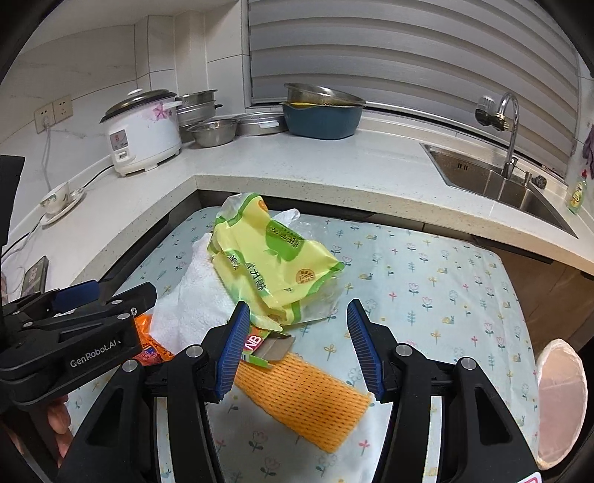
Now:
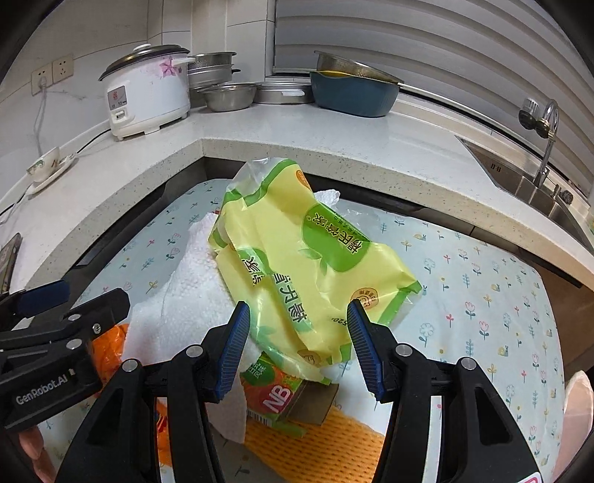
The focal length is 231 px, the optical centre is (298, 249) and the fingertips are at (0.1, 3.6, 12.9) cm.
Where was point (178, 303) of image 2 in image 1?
[189, 291]
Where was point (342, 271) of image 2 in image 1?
[289, 260]
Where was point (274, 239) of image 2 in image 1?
[247, 244]
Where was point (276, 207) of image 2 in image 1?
[248, 224]
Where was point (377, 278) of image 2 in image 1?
[311, 262]
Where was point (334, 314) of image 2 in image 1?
[286, 287]
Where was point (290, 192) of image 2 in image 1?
[256, 215]
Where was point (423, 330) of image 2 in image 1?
[368, 305]
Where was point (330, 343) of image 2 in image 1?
[283, 303]
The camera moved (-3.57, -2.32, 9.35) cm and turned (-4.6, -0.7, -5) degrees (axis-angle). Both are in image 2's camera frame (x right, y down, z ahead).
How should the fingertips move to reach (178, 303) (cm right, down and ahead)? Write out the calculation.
Match in image 1: (189, 291)
Lens distortion: too large to triangulate
Depth ≈ 14.6 cm
Right of the camera ≈ -8.6 cm
Down from the camera ≈ 3.8 cm
Offset = (right, down, depth) - fingertips = (-8.6, 3.8, 14.6) - (0.1, 3.6, 12.9) = (-8.7, 0.2, 1.7) cm
Is that point where the fingertips would close? no
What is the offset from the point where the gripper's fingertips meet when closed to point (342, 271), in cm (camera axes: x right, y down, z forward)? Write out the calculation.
Match in image 1: (289, 260)
Lens distortion: small
Corrected for the turn = (289, 260) rotated by (4.6, 0.7, 5) degrees = (292, 241)
Disparity in x = 292 - 342 = -50 px
Pixels from centre = 292 - 298 = -6 px
Depth = (focal length × move right - pixels from centre × move ahead) / disparity = (231 × (-3.57) - (-6) × 9.35) / (-50) = (-824.67 - (-56.1)) / (-50) = -768.57 / (-50) = 15.4 cm
Right of the camera = (x - centre x) × depth / focal length = (342 - 298) × 15.4 / 231 = 2.9 cm
Down from the camera = (y - centre y) × depth / focal length = (271 - 249) × 15.4 / 231 = 1.5 cm
Offset = (right, down, depth) - fingertips = (2.9, 1.5, 15.4) - (0.1, 3.6, 12.9) = (2.8, -2.1, 2.5) cm
Is that point where the fingertips would close? no
